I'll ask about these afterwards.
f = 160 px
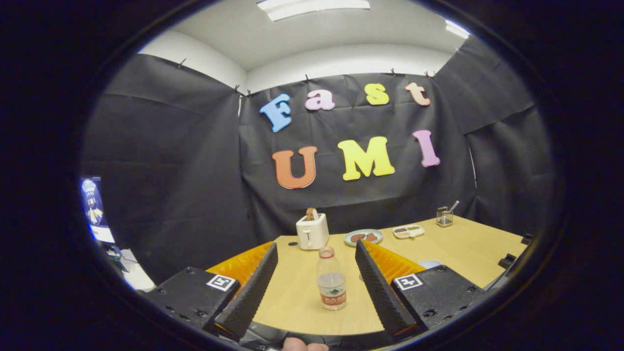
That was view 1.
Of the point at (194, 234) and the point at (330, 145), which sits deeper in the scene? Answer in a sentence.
Between the point at (194, 234) and the point at (330, 145), the object deeper in the scene is the point at (330, 145).

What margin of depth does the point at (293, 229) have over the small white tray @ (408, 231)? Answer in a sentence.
Behind the small white tray @ (408, 231), at a greater camera distance, sits the point at (293, 229), by 355 mm.

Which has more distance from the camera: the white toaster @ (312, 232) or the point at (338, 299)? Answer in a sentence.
Of the two, the point at (338, 299) and the white toaster @ (312, 232), the farther is the white toaster @ (312, 232).

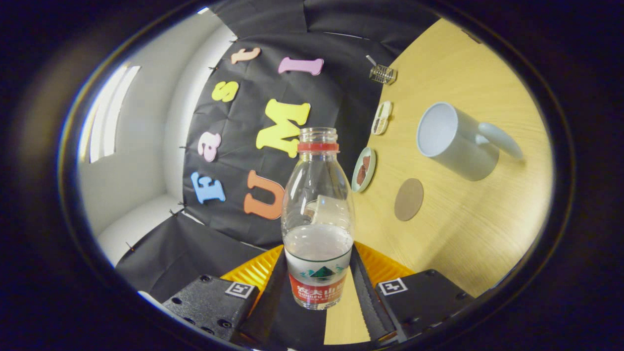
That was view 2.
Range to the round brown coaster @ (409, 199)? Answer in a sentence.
From the look of it, the round brown coaster @ (409, 199) is 326 mm from the camera.

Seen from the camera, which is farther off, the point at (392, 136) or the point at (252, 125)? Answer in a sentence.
Seen from the camera, of the point at (392, 136) and the point at (252, 125) the further one is the point at (252, 125).

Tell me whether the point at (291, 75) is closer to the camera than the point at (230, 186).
Yep

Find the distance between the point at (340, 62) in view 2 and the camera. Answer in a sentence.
The distance from the camera to the point at (340, 62) in view 2 comes out to 761 mm.

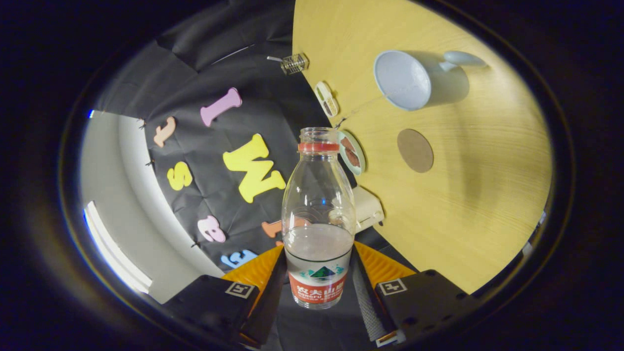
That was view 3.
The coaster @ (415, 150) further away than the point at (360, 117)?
Nope

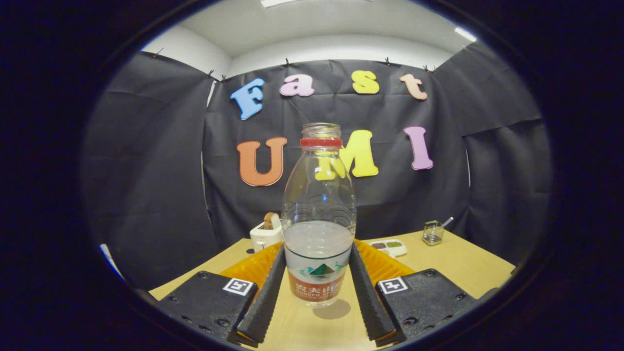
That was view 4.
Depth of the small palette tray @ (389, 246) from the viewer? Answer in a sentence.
In camera coordinates, the small palette tray @ (389, 246) has a depth of 578 mm.

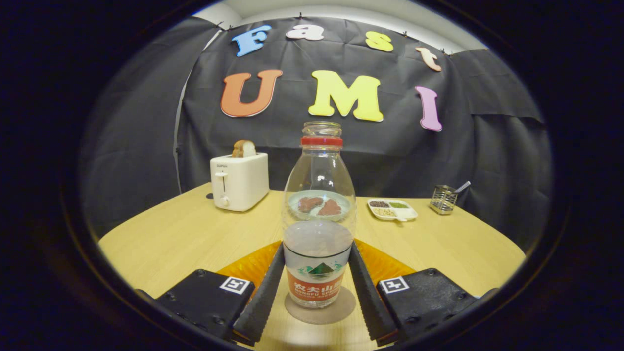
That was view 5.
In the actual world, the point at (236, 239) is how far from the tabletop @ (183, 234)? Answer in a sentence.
The vector from the point at (236, 239) to the tabletop @ (183, 234) has a length of 147 mm.

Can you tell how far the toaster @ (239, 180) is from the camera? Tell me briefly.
The toaster @ (239, 180) is at a depth of 400 mm.

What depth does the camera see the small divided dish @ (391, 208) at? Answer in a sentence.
From the lens, the small divided dish @ (391, 208) is about 470 mm away.

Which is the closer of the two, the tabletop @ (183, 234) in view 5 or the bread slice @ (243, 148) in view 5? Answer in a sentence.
Of the tabletop @ (183, 234) in view 5 and the bread slice @ (243, 148) in view 5, the shallower in depth is the tabletop.

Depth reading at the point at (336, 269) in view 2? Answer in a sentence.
The point at (336, 269) in view 2 appears at a camera distance of 99 mm.

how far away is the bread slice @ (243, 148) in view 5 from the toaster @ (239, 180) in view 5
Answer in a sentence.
From the toaster @ (239, 180) in view 5 to the bread slice @ (243, 148) in view 5 it is 128 mm.

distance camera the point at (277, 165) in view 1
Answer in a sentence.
The point at (277, 165) in view 1 has a depth from the camera of 1111 mm.

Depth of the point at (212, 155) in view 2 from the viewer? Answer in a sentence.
From the look of it, the point at (212, 155) in view 2 is 1040 mm from the camera.

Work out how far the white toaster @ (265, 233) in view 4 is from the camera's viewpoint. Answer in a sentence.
The image puts the white toaster @ (265, 233) in view 4 at a depth of 550 mm.

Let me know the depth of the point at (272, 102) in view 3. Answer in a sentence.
Along the camera's viewing axis, the point at (272, 102) in view 3 is 782 mm out.

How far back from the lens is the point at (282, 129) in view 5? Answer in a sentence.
The image puts the point at (282, 129) in view 5 at a depth of 666 mm.

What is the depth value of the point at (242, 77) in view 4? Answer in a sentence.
Looking through the camera, the point at (242, 77) in view 4 is about 1004 mm away.

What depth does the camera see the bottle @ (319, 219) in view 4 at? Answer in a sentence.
Measured from the camera, the bottle @ (319, 219) in view 4 is 98 mm away.

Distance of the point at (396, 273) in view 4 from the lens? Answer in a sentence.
From the lens, the point at (396, 273) in view 4 is about 74 mm away.

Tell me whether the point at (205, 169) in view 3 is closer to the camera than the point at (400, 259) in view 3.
Nope

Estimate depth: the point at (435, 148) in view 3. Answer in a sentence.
The image puts the point at (435, 148) in view 3 at a depth of 217 mm.

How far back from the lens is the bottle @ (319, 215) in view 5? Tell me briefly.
The bottle @ (319, 215) in view 5 sits 101 mm from the camera.

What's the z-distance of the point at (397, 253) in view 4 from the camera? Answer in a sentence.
The camera sees the point at (397, 253) in view 4 at a depth of 513 mm.

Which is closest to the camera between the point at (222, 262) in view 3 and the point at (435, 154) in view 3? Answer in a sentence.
Of the point at (222, 262) in view 3 and the point at (435, 154) in view 3, the lower depth value goes to the point at (435, 154) in view 3.

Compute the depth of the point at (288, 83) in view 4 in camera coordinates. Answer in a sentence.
The range from the camera to the point at (288, 83) in view 4 is 951 mm.

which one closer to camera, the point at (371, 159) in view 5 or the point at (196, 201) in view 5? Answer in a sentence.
Measured from the camera, the closer of the point at (371, 159) in view 5 and the point at (196, 201) in view 5 is the point at (196, 201) in view 5.

